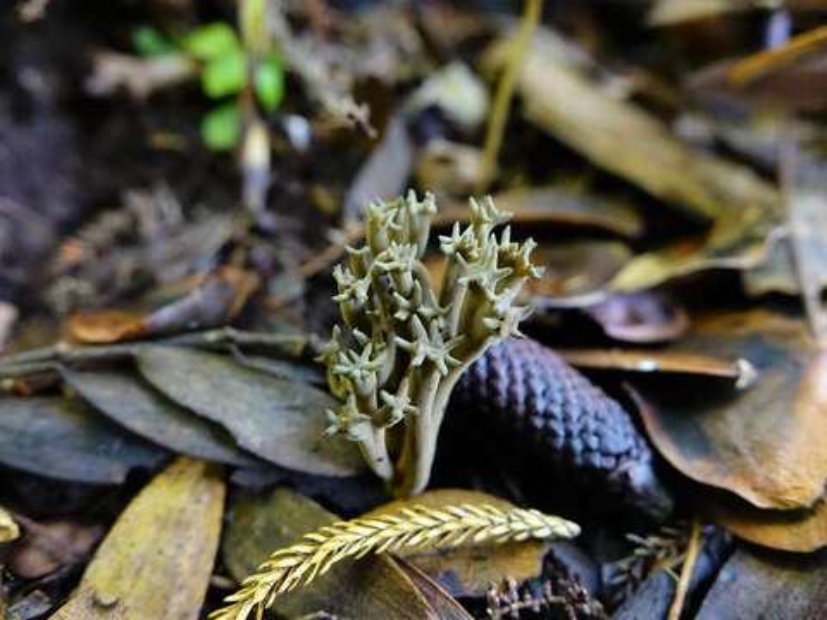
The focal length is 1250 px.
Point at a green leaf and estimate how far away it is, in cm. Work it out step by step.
Position in the image: (212, 42)
Edges: (181, 45), (236, 38)
Span in the image = √((236 - 181)² + (45 - 38)²) = 55 px
Actual span ≈ 1.3 cm
Depth = focal length × actual span / span in the image = 1250 × 1.3 / 55 = 29.5 cm
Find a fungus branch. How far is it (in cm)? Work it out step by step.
Position in the image: (416, 328)
Edges: (371, 465), (471, 200)
Span in the image = √((471 - 371)² + (465 - 200)²) = 283 px
Actual span ≈ 4.6 cm
Depth = focal length × actual span / span in the image = 1250 × 4.6 / 283 = 20.3 cm
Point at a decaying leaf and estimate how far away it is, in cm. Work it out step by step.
Position in the image: (636, 164)
Edges: (498, 43), (757, 260)
Span in the image = √((757 - 498)² + (260 - 43)²) = 338 px
Actual span ≈ 7.8 cm
Depth = focal length × actual span / span in the image = 1250 × 7.8 / 338 = 28.8 cm
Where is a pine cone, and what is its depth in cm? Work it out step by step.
Position in the image: (562, 424)
Edges: (474, 362), (671, 503)
Span in the image = √((671 - 474)² + (503 - 362)²) = 242 px
Actual span ≈ 4.3 cm
Depth = focal length × actual span / span in the image = 1250 × 4.3 / 242 = 22.2 cm
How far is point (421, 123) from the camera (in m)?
0.30
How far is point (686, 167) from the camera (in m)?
0.29
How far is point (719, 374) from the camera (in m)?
0.23
